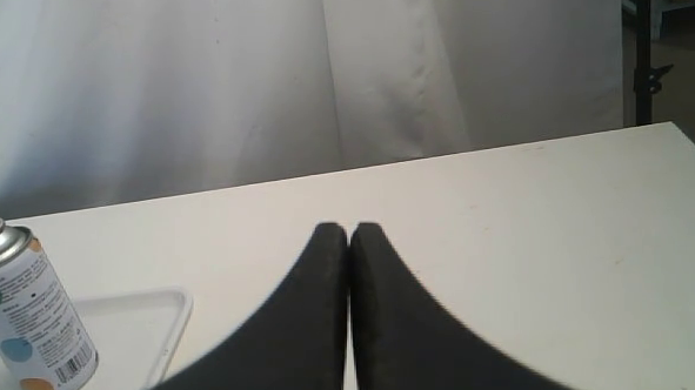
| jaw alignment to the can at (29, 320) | Left 22.0 cm; down 19.4 cm. |
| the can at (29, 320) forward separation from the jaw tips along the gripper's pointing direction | 24.7 cm. |
